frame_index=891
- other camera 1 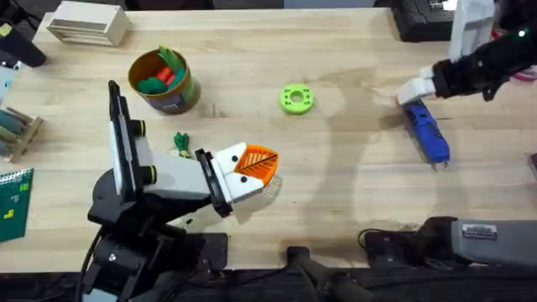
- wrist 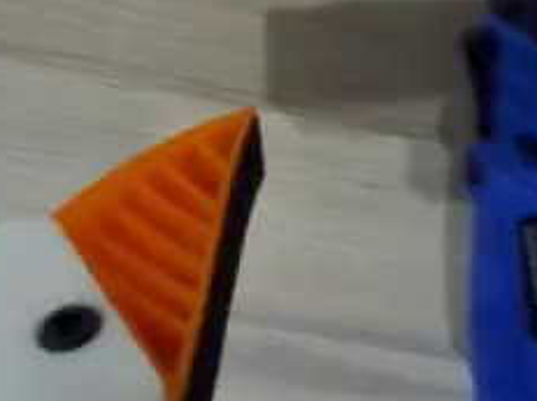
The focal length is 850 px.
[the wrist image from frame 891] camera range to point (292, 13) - 27.8 centimeters
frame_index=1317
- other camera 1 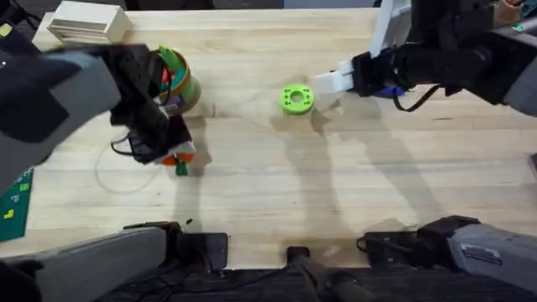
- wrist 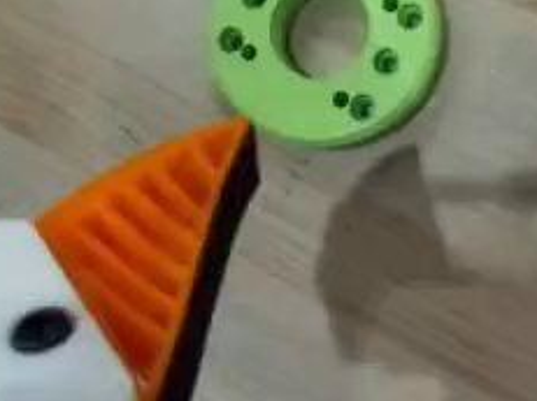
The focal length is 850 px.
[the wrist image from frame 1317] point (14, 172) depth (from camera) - 37.6 centimeters
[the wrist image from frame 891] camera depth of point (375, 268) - 31.6 centimeters
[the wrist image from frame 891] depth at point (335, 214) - 30.9 centimeters
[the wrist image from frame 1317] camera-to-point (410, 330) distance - 32.6 centimeters
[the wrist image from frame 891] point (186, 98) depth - 29.8 centimeters
